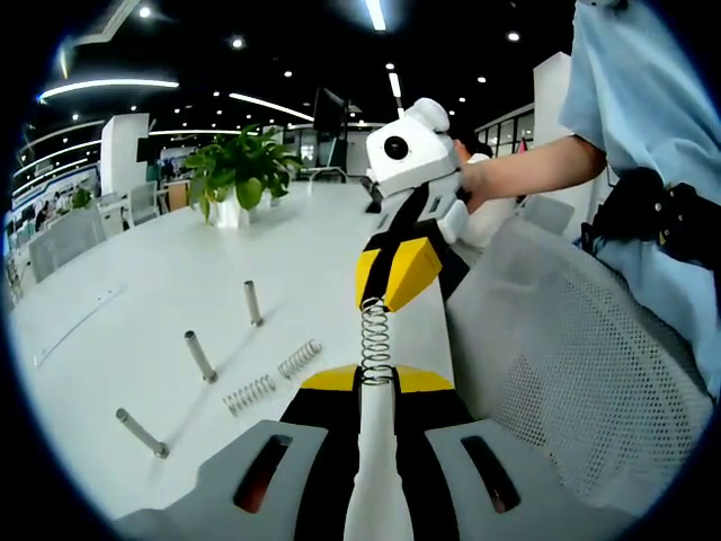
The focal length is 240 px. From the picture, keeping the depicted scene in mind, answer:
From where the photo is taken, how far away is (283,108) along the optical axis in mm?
4689

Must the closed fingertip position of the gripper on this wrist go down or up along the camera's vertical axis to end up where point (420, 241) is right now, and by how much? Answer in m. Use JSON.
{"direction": "up", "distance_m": 0.072}

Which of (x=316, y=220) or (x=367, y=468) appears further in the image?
(x=316, y=220)

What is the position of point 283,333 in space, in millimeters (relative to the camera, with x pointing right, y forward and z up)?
(-102, 259, -81)

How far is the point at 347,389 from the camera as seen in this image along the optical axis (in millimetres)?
82

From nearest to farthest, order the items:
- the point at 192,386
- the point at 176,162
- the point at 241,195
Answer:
the point at 192,386, the point at 241,195, the point at 176,162

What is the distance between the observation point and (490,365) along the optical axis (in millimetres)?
203

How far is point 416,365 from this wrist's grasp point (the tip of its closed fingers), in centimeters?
12.8

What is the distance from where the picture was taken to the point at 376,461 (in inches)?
5.18

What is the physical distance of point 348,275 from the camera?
0.40 metres

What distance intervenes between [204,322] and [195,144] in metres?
6.58

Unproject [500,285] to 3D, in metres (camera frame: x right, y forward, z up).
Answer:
(0.148, 0.243, -0.025)

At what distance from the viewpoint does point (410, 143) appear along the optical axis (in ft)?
0.60

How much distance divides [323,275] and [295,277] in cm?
4.8

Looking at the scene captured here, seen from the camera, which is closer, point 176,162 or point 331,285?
point 331,285

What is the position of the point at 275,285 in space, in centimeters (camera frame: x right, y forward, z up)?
(-14.9, 35.2, -3.5)

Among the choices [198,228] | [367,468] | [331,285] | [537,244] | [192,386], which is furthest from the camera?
[198,228]

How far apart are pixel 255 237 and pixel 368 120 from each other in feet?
19.48

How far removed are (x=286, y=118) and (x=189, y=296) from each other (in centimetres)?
649.5

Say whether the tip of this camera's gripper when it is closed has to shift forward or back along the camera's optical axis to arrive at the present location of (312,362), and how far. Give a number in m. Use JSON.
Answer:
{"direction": "forward", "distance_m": 0.107}

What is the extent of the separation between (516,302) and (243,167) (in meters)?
0.64

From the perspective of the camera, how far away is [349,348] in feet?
0.81

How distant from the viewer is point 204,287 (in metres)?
0.32

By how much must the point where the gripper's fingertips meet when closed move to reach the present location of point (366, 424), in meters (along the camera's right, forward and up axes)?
(-0.007, 0.048, -0.072)

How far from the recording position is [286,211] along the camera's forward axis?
2.711 ft

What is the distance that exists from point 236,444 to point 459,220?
0.17 m

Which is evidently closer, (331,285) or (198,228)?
(331,285)
